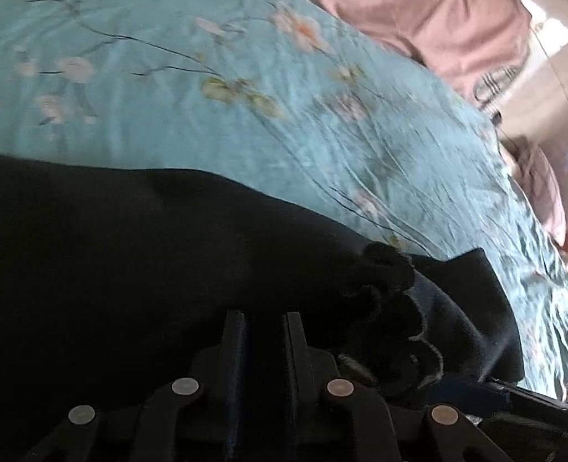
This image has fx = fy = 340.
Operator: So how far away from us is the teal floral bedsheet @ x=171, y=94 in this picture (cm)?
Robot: 22.7 cm
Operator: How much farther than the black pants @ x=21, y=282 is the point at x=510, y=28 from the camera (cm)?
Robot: 55.4 cm
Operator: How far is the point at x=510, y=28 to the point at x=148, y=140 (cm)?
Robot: 95.2 cm
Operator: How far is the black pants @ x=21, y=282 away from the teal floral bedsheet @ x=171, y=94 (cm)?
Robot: 18.0 cm
